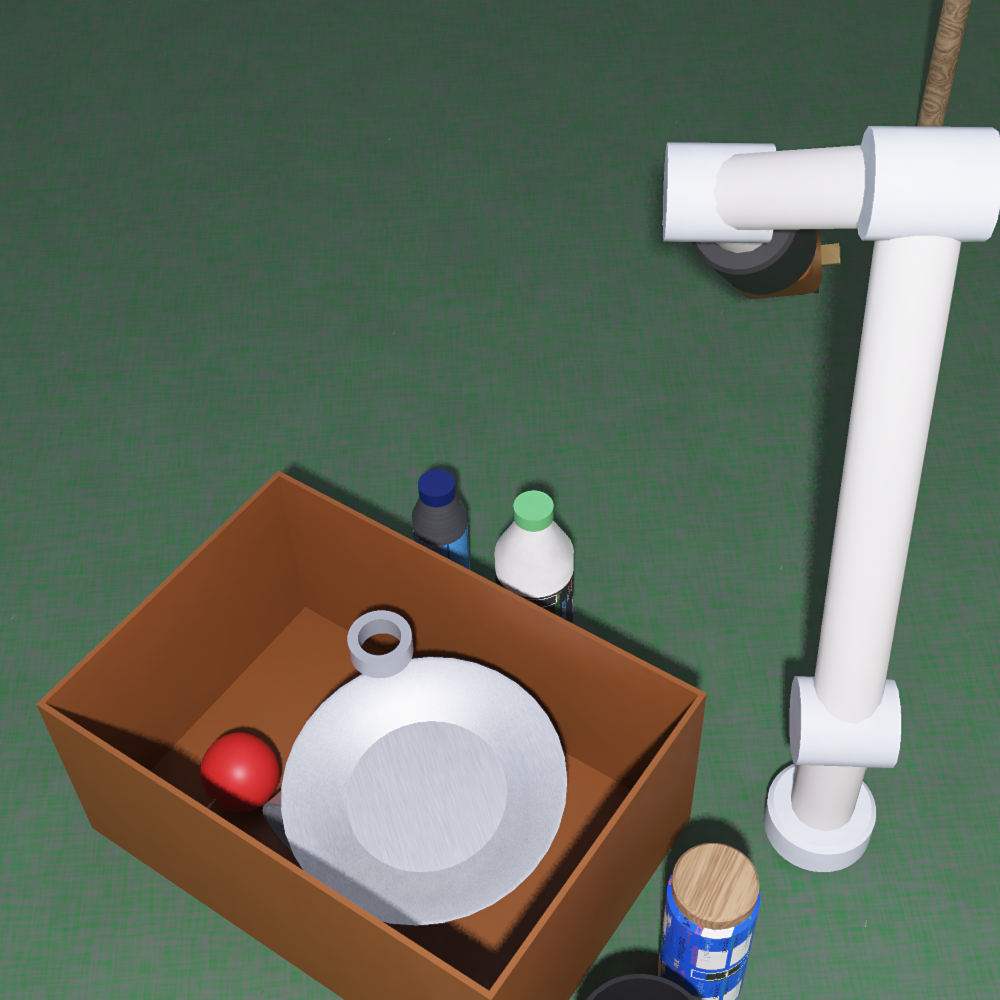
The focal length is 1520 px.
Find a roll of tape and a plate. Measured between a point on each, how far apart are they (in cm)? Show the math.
Roll of tape: at (380, 662), depth ≈ 110.6 cm
Plate: at (425, 791), depth ≈ 108.8 cm
Difference in the image plane ≈ 9.6 cm
Depth difference = 110.6 − 108.8 = 1.8 cm
Distance = √(difference in the image plane² + depth difference²) = √(9.6² + 1.8²) = 9.8 cm
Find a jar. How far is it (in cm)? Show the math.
Position in the image: (709, 921)
Opposite edges: (664, 916), (754, 927)
Span in the image = √((754 − 664)² + (927 − 916)²) = 91 px
Physical span ≈ 5.7 cm
Depth = focal length × physical span ÷ span in the image = 1520 × 5.7 ÷ 91 = 95.2 cm
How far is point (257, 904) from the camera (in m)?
1.049
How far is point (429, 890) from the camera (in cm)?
103.9
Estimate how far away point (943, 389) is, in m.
1.465
